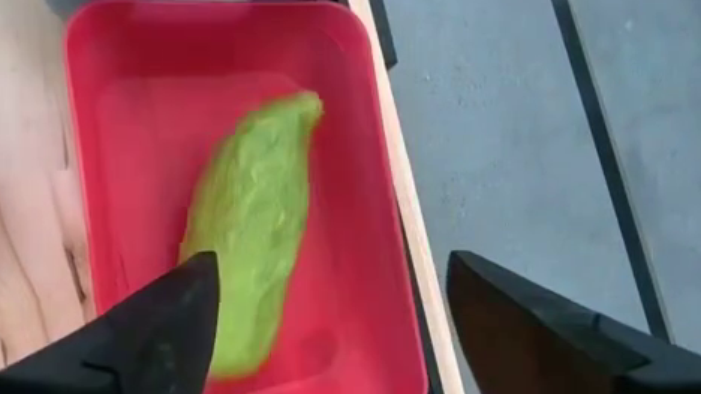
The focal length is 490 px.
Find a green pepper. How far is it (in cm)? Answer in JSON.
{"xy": [250, 197], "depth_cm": 21.4}
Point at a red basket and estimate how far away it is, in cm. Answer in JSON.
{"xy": [178, 63], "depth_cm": 24.1}
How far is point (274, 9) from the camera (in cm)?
20.8
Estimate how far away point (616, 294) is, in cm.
140.6
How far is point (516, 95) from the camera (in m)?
1.40
